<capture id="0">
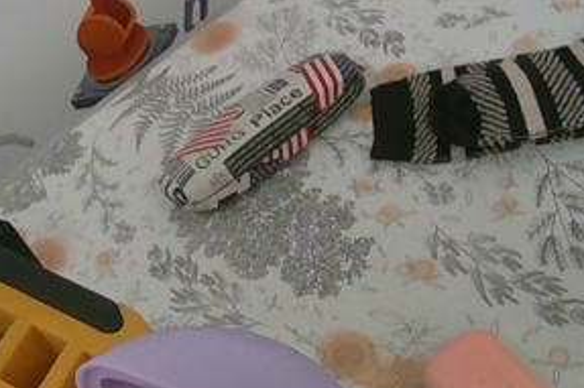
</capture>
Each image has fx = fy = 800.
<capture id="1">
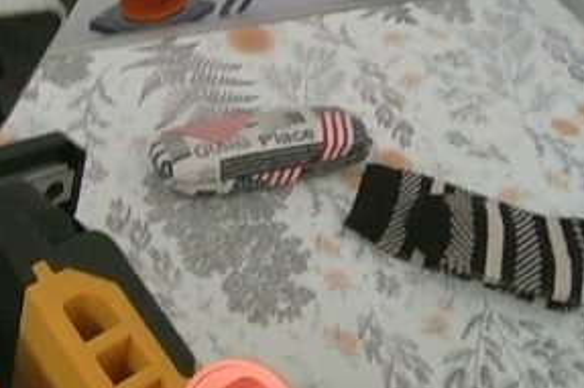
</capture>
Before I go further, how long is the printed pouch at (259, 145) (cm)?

16.0

